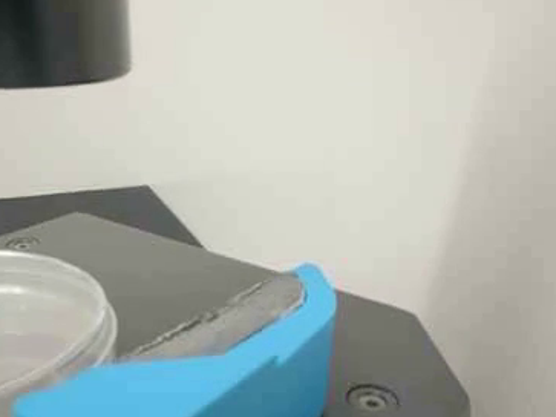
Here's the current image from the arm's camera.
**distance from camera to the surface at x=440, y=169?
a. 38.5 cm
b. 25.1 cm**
a.

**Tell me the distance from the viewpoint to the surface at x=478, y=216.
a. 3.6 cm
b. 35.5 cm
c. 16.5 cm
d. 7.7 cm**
b.

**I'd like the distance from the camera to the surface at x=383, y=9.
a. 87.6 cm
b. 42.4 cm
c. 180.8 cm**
b.

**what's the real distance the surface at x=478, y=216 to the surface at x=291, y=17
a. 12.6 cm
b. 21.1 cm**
b.

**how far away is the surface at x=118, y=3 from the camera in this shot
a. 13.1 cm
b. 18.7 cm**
a.

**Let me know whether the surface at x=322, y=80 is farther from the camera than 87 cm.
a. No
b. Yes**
a.

